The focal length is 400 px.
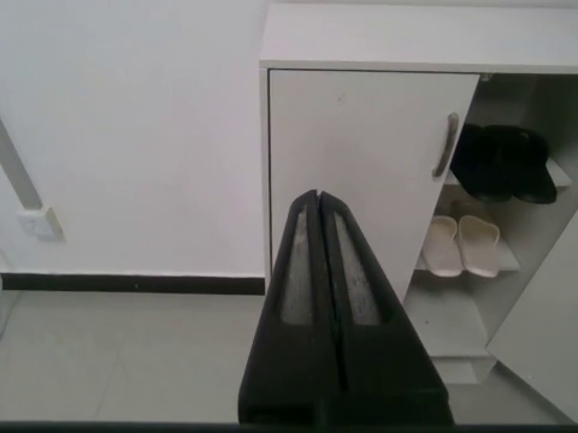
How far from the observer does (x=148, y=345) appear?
3.277 feet

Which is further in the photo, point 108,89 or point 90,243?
point 90,243

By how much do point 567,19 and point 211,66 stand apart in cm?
56.8

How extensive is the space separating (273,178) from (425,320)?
1.936 feet

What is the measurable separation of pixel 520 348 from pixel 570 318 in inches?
5.52

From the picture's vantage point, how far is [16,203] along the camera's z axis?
912 mm

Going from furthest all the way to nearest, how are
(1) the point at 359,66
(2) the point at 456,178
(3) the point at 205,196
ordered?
(3) the point at 205,196
(2) the point at 456,178
(1) the point at 359,66

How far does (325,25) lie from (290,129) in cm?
16.1

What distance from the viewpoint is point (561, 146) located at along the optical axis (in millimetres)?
656

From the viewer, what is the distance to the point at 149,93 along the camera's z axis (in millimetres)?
740

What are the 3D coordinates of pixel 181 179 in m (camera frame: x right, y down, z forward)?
(-0.235, -0.080, 0.866)

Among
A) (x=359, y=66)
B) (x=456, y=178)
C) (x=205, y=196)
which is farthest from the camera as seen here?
(x=205, y=196)

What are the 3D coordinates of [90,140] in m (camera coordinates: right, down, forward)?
(-0.403, -0.156, 0.804)

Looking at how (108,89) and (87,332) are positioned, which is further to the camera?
(87,332)

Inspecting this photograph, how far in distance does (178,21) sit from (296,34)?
0.278 metres

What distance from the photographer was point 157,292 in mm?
1105

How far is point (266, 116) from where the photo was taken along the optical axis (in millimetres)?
463

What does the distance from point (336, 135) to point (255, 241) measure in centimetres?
54.2

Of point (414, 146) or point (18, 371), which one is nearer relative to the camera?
point (414, 146)

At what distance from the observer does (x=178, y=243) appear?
3.272 ft

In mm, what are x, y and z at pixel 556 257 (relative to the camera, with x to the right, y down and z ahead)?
(439, 68, 645)

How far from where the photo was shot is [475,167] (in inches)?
24.72

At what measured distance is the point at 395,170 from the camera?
52.8cm
